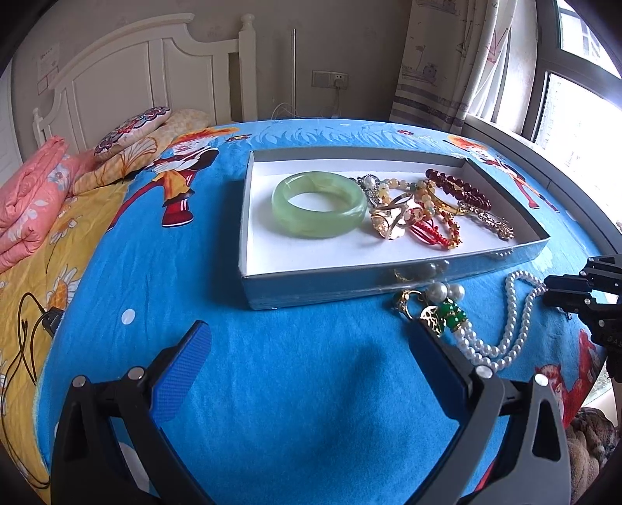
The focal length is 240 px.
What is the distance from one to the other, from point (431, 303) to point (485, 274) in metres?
0.074

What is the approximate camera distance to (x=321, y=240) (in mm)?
178

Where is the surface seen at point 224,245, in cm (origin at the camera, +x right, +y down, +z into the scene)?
(-6.5, -0.8, 17.5)

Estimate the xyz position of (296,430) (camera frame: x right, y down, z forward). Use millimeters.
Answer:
(-6, 82, 92)

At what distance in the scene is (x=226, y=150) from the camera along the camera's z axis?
318 mm

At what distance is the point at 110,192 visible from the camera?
0.583m

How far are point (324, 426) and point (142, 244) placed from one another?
0.647ft

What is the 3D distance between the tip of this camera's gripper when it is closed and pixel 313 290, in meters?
0.016

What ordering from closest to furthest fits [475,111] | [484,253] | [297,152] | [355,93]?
[484,253] < [297,152] < [475,111] < [355,93]

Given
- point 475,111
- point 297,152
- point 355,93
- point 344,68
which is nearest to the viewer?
point 297,152

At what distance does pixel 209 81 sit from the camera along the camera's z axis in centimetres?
81.0

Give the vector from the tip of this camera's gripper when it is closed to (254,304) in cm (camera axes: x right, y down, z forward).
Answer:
(-3.1, -0.7, 0.2)

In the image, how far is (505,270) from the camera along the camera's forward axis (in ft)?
0.540

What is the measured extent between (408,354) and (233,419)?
99 mm

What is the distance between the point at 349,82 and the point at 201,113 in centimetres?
71.7

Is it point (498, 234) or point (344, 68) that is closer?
point (498, 234)

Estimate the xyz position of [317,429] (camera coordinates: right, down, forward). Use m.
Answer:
(0.004, 0.082, 0.092)

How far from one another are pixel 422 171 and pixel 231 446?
33.2 centimetres

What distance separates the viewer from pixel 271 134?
1.201 ft

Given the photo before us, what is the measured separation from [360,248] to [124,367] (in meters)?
0.182

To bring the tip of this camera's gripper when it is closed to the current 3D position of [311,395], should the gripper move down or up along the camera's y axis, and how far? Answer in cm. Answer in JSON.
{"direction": "down", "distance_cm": 3.4}

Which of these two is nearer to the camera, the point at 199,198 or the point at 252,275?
the point at 252,275

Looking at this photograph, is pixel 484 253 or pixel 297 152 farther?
pixel 297 152

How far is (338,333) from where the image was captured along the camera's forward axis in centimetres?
12.9

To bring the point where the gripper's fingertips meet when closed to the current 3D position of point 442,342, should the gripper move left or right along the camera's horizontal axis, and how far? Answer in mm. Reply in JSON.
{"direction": "right", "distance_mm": 54}

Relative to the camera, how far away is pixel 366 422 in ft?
0.308

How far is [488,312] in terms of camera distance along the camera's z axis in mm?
136
